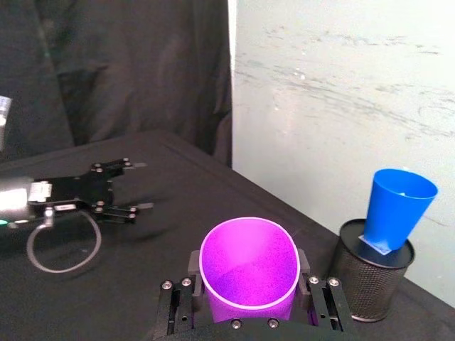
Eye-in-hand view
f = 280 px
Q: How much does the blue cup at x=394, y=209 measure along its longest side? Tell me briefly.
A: The longest side of the blue cup at x=394, y=209 is approximately 0.098 metres.
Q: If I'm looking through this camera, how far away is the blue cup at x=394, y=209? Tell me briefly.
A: The blue cup at x=394, y=209 has a depth from the camera of 0.295 metres.
